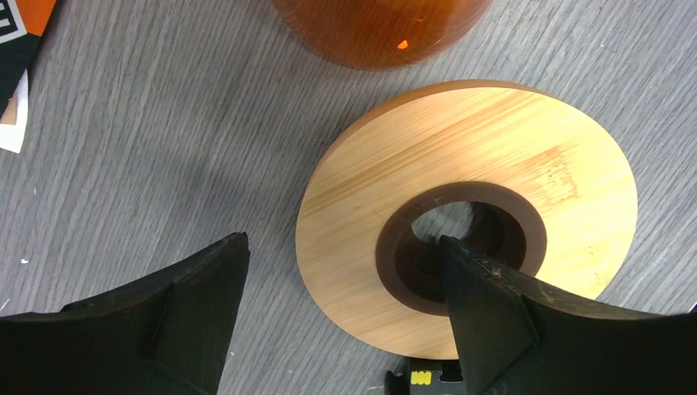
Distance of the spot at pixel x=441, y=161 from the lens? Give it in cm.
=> 11.6 centimetres
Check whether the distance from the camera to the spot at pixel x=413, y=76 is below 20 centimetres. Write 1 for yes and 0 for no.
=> 1
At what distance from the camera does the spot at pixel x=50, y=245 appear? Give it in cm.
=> 16.6 centimetres
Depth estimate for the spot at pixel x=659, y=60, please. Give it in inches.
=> 5.5 inches
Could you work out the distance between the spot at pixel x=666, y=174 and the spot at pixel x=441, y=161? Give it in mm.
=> 110 millimetres
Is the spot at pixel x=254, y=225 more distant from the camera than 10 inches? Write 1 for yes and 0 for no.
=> 0
